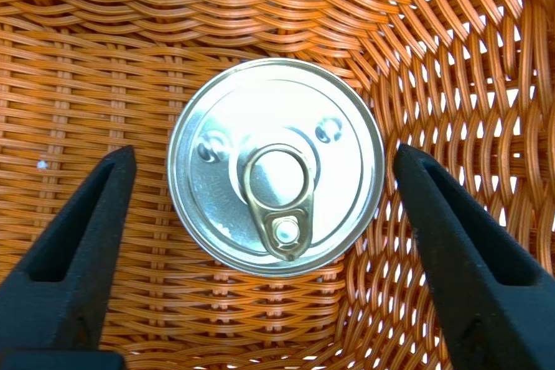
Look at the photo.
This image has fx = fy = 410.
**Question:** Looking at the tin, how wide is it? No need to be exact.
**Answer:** 7 cm

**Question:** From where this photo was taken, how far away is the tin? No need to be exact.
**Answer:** 12 cm

